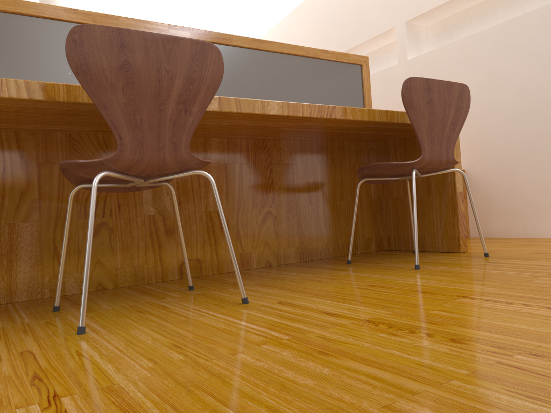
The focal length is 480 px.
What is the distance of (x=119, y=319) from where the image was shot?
3.80 ft

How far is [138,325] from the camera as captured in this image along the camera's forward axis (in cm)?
108

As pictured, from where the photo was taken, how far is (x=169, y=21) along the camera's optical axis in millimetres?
6804

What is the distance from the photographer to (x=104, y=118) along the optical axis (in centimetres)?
111

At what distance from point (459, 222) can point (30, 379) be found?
71.0 inches

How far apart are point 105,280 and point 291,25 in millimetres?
3348

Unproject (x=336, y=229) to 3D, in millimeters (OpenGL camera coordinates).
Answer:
(291, -112, -2291)

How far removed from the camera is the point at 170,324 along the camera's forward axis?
3.49 ft

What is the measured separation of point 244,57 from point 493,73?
1521 mm

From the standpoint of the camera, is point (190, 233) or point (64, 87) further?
point (190, 233)

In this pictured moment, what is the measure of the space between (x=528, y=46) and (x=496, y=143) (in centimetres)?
54

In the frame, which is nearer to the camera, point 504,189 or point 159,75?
point 159,75

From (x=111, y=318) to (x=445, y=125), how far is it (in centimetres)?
136

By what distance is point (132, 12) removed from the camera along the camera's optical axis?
6.58m

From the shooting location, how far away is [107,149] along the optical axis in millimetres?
1730

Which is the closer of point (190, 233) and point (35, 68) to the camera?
point (35, 68)

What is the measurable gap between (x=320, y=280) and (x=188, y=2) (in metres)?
5.67

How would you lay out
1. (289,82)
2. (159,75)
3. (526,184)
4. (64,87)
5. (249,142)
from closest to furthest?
(159,75) → (64,87) → (249,142) → (289,82) → (526,184)

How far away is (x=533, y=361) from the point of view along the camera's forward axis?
0.67 metres

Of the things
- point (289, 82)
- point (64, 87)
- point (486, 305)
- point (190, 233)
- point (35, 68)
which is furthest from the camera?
point (289, 82)

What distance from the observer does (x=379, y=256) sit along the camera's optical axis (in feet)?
7.12

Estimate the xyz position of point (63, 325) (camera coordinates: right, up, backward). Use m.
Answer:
(-0.51, -0.28, -1.14)

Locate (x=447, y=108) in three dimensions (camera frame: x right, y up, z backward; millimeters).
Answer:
(653, 370, -1805)
